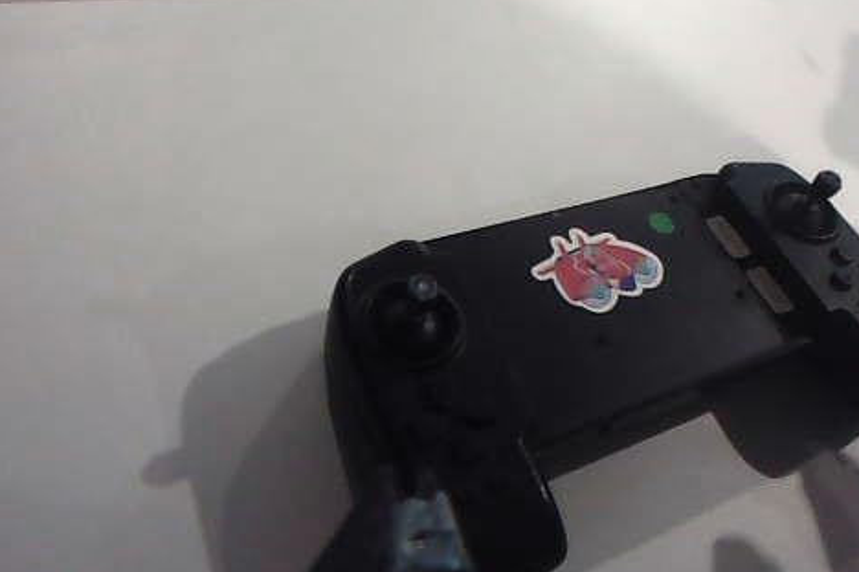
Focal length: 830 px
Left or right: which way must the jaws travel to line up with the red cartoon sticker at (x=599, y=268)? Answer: right
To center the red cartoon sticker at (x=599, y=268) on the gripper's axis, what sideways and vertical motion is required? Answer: right by 5.1 centimeters, then down by 10.3 centimeters
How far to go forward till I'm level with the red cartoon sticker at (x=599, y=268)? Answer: 18.9 centimeters
